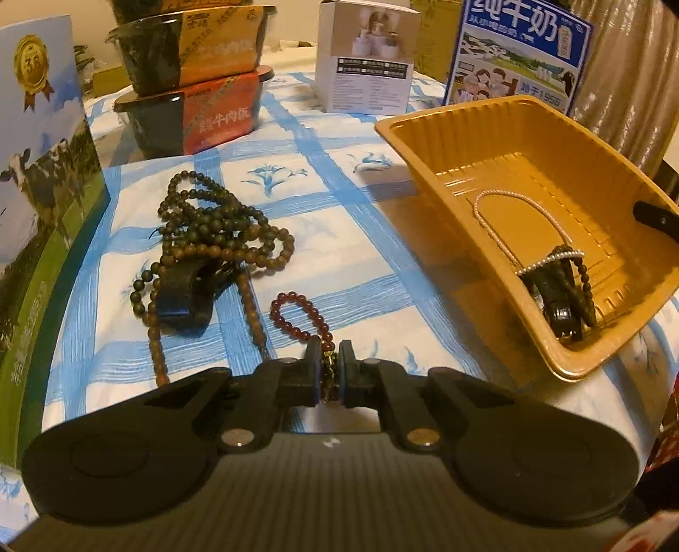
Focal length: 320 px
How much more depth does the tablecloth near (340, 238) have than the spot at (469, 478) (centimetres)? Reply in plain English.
That's about 19.3 centimetres.
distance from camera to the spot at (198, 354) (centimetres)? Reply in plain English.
I'd estimate 16.0 centimetres.
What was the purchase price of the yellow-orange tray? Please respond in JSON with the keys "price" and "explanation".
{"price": null, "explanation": "The purchase price of the tray cannot be determined from the photo."}
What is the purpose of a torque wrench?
Tightening fasteners to a specified torque.
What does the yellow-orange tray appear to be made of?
The tray appears to be made of plastic.
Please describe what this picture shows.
A black gripper is positioned over a blue and white cloth-covered table that holds several strings of beads, a yellow-orange tray with items inside, and various boxes and food containers.
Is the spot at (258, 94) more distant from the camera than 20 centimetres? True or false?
true
